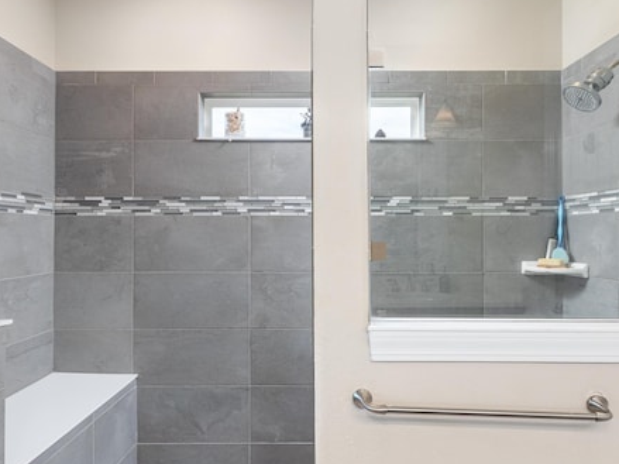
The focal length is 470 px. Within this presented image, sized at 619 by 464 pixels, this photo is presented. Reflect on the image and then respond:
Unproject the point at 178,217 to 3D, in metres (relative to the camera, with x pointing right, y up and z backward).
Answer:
(-0.71, 0.08, -2.57)

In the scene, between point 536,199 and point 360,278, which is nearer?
point 360,278

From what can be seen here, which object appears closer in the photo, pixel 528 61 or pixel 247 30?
pixel 528 61

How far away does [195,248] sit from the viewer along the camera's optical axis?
2.57 meters

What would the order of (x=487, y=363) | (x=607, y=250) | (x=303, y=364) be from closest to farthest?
1. (x=487, y=363)
2. (x=607, y=250)
3. (x=303, y=364)

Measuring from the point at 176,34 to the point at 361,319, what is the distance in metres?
2.13

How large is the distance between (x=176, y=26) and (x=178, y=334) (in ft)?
5.50

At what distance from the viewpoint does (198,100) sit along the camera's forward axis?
256 cm

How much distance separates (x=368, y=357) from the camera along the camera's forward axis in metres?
1.10

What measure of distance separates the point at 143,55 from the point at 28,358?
1.66 metres

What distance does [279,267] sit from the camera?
2549 millimetres

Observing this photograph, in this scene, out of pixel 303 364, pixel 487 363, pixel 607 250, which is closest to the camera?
pixel 487 363

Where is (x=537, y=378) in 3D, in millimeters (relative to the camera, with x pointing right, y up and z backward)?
(537, -344, -1089)

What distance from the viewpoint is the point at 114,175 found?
258 centimetres

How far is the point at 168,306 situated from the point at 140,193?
2.06 feet

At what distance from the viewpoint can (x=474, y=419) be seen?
1076 millimetres

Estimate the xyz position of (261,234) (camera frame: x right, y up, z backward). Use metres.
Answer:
(-0.26, -0.01, -2.55)

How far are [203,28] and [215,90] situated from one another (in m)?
0.35

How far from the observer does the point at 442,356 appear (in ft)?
3.57

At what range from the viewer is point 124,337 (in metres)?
2.59

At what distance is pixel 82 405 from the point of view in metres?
2.17

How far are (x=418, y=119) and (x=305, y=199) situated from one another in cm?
95

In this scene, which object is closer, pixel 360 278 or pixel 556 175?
pixel 360 278
